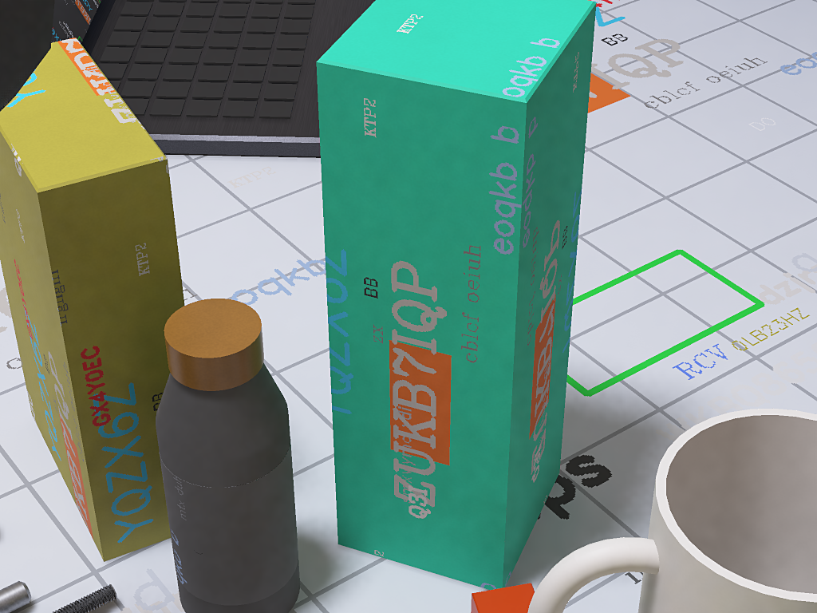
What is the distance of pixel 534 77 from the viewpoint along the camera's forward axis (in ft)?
1.387

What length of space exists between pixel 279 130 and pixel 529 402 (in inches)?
12.17

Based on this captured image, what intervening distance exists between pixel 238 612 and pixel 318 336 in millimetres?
167

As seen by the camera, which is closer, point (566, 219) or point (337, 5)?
point (566, 219)

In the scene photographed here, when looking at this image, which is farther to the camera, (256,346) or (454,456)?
(454,456)

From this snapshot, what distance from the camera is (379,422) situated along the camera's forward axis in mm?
507

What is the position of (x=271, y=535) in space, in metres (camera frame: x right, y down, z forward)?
(-0.045, 0.076, 0.498)

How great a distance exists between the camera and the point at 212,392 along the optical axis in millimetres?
463

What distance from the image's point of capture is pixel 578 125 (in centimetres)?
47.7

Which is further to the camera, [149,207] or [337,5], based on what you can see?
[337,5]

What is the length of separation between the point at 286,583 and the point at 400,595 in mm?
43

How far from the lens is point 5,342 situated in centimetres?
64.9

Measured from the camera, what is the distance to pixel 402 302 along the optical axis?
0.472 meters

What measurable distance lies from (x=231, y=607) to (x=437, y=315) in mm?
127

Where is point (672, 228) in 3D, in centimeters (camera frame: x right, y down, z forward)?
(12.5, -3.7, 71.6)

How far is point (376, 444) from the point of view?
0.514 m

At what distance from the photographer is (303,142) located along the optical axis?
0.761 m
